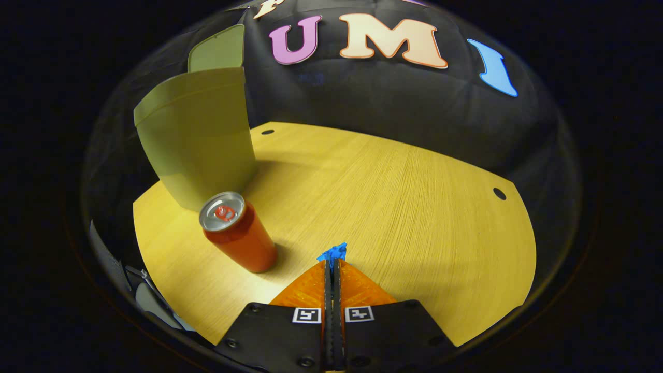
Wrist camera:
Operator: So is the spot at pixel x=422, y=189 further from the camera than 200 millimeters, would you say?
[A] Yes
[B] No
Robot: A
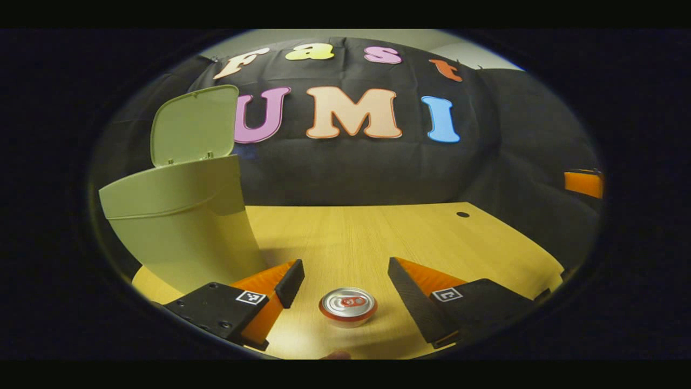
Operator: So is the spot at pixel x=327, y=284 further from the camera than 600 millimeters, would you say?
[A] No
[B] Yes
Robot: A
